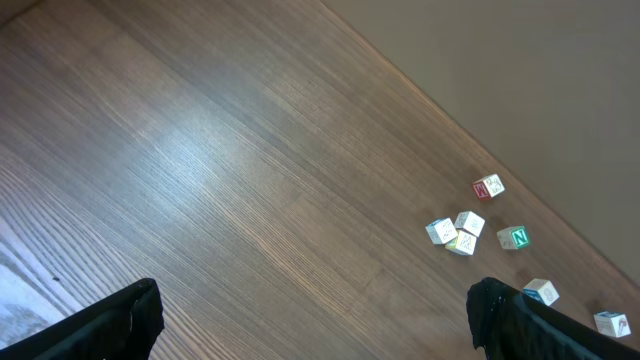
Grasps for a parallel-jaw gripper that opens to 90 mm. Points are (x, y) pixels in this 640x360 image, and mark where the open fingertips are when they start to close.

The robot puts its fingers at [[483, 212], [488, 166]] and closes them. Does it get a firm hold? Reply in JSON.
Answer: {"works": true}

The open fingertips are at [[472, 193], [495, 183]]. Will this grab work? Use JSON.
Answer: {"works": true}

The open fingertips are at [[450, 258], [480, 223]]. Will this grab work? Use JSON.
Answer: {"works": true}

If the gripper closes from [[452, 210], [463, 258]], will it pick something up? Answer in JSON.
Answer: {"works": true}

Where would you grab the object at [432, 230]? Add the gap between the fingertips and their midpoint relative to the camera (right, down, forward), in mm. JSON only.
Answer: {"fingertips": [[443, 253], [463, 208]], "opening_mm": 84, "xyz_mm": [212, 79, 519]}

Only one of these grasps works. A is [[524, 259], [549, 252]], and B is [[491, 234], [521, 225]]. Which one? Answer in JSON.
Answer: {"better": "B", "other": "misses"}

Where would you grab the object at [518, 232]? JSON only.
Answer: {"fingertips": [[498, 240], [512, 224]]}

